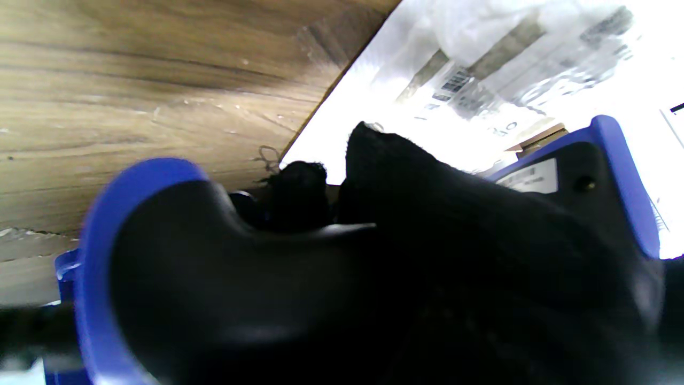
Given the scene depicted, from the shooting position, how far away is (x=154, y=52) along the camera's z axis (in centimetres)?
7.9

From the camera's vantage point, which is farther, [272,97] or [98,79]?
[272,97]

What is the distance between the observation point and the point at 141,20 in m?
0.070

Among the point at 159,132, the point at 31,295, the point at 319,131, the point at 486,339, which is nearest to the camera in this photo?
the point at 486,339

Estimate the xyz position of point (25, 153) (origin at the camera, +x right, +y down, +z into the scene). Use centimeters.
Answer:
(-10.8, -1.2, 9.6)

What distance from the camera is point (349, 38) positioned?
10.2cm

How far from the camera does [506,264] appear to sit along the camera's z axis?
6.7 centimetres

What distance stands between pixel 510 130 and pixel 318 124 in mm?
107

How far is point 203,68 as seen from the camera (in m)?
0.091

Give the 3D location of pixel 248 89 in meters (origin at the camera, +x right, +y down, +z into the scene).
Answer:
(-0.036, -0.037, 0.107)

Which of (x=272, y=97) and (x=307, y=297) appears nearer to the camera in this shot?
(x=307, y=297)

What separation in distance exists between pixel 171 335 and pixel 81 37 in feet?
0.238

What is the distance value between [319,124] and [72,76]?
94 mm

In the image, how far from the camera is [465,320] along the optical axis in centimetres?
6.4

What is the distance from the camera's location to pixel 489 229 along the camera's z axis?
70mm

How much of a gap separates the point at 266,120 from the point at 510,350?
11.8 cm

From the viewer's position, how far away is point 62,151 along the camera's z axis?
10.1cm

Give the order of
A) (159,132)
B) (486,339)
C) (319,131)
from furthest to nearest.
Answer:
1. (319,131)
2. (159,132)
3. (486,339)

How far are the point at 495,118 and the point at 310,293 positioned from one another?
0.134m

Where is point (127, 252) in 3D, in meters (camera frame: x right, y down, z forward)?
(-0.051, 0.015, 0.067)

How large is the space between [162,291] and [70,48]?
63mm

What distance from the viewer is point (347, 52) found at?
0.108 m
